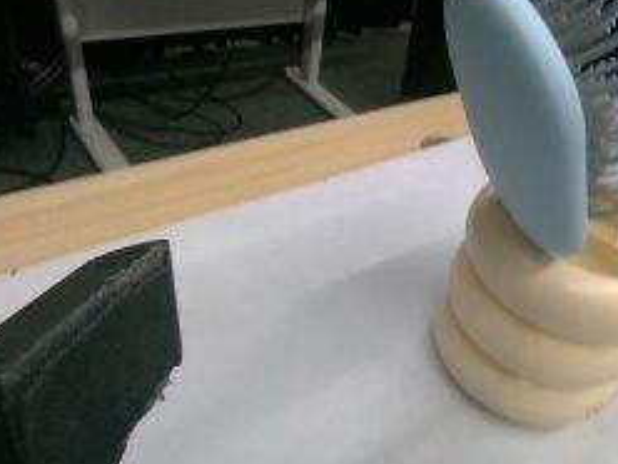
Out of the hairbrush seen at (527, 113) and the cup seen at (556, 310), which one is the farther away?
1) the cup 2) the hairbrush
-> 1)
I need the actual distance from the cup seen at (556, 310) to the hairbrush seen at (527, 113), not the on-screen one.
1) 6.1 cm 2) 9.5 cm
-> 2)
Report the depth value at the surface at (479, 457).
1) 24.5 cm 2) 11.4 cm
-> 1)
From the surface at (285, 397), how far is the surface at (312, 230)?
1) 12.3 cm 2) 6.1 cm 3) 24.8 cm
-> 1)
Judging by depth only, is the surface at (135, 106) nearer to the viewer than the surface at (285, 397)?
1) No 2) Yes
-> 1)
